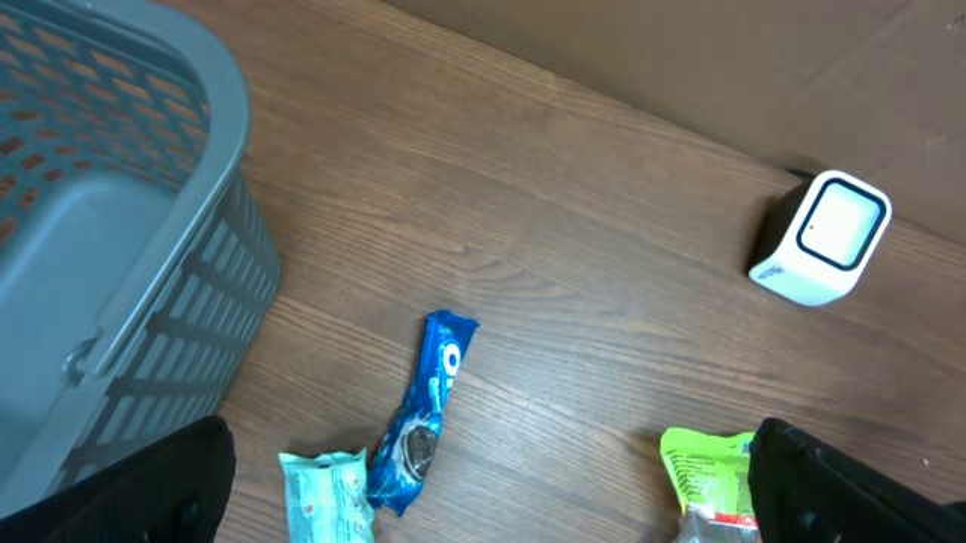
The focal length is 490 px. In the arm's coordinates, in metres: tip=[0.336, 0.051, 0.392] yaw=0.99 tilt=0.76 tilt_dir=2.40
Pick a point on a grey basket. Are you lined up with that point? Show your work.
Grey basket: pixel (139, 258)
Where the gripper would land if it went straight down: (421, 425)
Error right in the picture ≈ -0.139 m
Error up in the picture ≈ 0.073 m
Picture right, in the arm's axes = (cos(yaw), sin(yaw)) = (cos(0.99), sin(0.99)) = (0.549, 0.836)
Picture up, in the arm's axes = (-sin(yaw), cos(yaw)) = (-0.836, 0.549)
Move = error right · picture right + error up · picture up = -0.139 · (0.549, 0.836) + 0.073 · (-0.836, 0.549) = (-0.137, -0.076) m
Goal = tip + move = (0.336, 0.051) + (-0.137, -0.076) = (0.199, -0.025) m
Distance to move = √((-0.137)² + (-0.076)²) = 0.157 m
Lined up (within 0.02 m)? 0.157 ≥ 0.02, so no
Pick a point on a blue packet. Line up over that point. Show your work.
Blue packet: pixel (403, 454)
Where the gripper would land if it went straight down: (421, 425)
Error right in the picture ≈ -0.015 m
Error up in the picture ≈ -0.025 m
Picture right, in the arm's axes = (cos(yaw), sin(yaw)) = (cos(0.99), sin(0.99)) = (0.549, 0.836)
Picture up, in the arm's axes = (-sin(yaw), cos(yaw)) = (-0.836, 0.549)
Move = error right · picture right + error up · picture up = -0.015 · (0.549, 0.836) + (-0.025) · (-0.836, 0.549) = (0.013, -0.026) m
Goal = tip + move = (0.336, 0.051) + (0.013, -0.026) = (0.349, 0.025) m
Distance to move = √(0.013² + (-0.026)²) = 0.029 m
Lined up before the move (within 0.02 m)? 0.029 ≥ 0.02, so no
